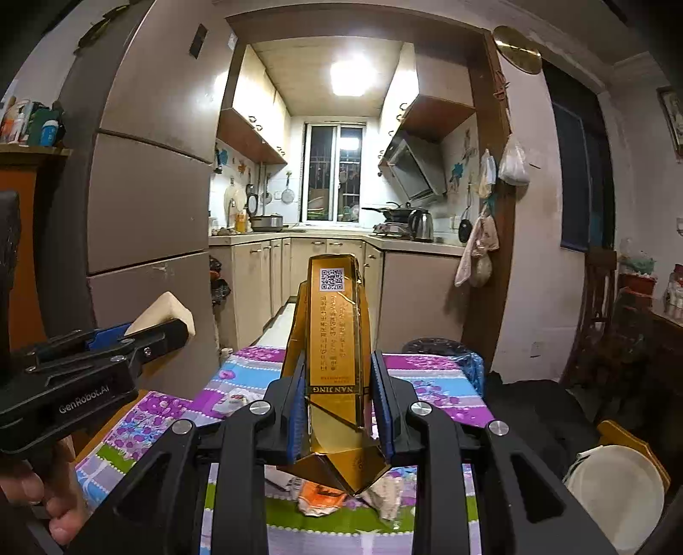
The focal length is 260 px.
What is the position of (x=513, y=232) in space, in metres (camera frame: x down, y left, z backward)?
(-0.273, -0.792, -0.989)

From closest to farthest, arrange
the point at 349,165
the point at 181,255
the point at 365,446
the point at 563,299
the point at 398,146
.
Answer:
the point at 365,446
the point at 181,255
the point at 563,299
the point at 398,146
the point at 349,165

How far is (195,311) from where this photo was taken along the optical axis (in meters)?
0.870

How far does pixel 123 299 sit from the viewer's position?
49.7cm

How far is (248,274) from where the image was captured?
1597 mm

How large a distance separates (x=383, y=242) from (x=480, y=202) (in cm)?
57.5

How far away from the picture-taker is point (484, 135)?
3.459ft

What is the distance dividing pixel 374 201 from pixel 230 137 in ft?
6.179

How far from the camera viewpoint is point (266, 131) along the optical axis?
1.990m

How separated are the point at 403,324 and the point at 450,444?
1386 millimetres

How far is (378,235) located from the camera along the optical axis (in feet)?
6.481

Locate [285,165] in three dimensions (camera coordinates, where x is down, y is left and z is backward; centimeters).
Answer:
(-156.2, 67.7, -293.6)

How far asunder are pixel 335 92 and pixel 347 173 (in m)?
1.106

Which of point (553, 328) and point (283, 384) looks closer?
point (283, 384)

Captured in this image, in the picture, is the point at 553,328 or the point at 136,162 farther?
the point at 553,328

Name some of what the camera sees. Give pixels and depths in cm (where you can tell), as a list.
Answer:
- white bowl (615, 491)
- dark bag (436, 344): 126.6 cm
- gold Nan Jing carton (337, 337): 11.4 cm
- fridge (141, 205): 53.0 cm
- sponge (160, 316)

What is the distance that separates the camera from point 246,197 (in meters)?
2.536

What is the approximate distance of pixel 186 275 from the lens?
2.614 feet
